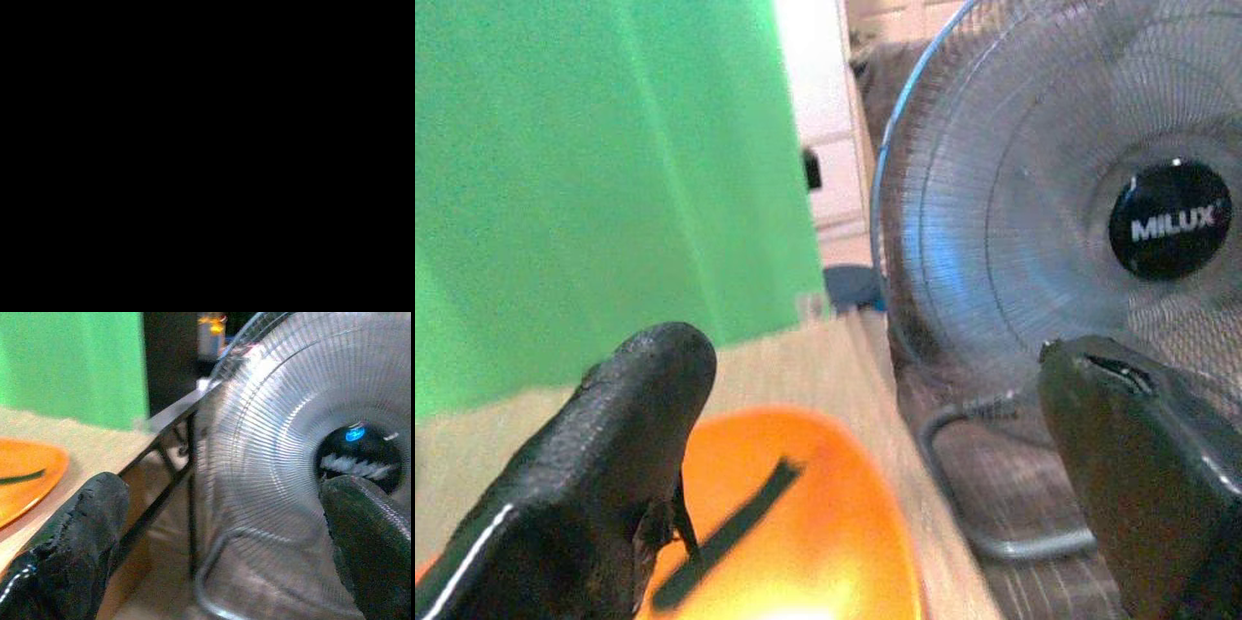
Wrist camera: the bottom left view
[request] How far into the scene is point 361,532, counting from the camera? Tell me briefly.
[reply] 77mm or so.
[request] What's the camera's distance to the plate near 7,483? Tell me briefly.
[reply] Maybe 345mm.
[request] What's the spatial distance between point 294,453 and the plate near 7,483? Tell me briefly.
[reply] About 334mm apart.
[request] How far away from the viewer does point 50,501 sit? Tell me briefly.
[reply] Its depth is about 327mm.
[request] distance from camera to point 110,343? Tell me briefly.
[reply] I'd say 428mm.
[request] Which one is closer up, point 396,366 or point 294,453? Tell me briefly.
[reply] Going with point 396,366.
